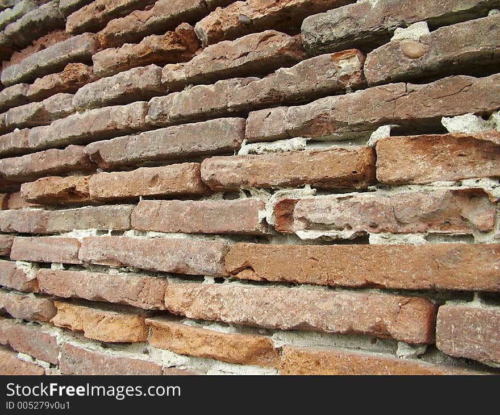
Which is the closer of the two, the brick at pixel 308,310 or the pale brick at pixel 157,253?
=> That would be the brick.
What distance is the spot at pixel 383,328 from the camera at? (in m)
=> Close to 0.543 m.
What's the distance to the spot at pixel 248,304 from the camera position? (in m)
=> Somewhere near 0.608 m.
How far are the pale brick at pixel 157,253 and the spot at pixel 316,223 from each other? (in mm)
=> Roughly 191 mm.
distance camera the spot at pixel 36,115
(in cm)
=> 86.6 cm, roughly.
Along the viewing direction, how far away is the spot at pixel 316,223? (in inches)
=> It's roughly 23.1 in from the lens.
